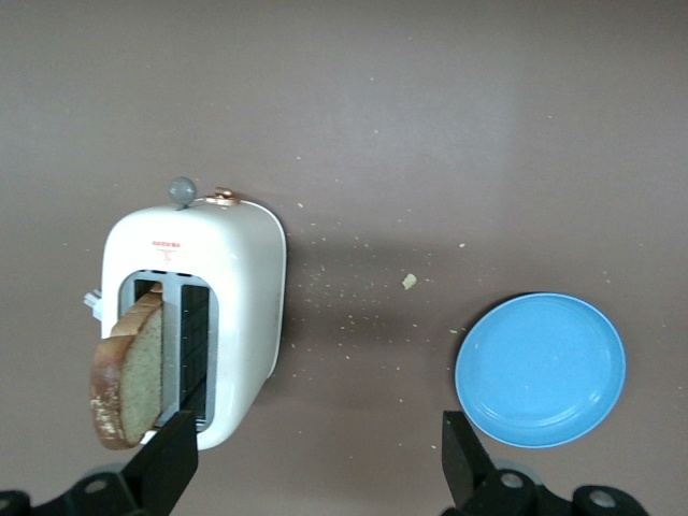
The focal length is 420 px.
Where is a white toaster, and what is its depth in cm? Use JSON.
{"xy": [213, 249], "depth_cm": 34.1}
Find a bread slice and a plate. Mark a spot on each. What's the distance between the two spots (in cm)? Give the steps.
Bread slice: at (127, 360), depth ≈ 30.2 cm
Plate: at (541, 364), depth ≈ 50.6 cm
Difference across the image ≈ 40.1 cm
Depth difference = 50.6 - 30.2 = 20.4 cm
Total distance = √(difference across the image² + depth difference²) = √(40.1² + 20.4²) = 45.0 cm
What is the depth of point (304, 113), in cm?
47.1
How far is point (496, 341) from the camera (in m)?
0.502
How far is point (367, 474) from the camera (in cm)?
55.4
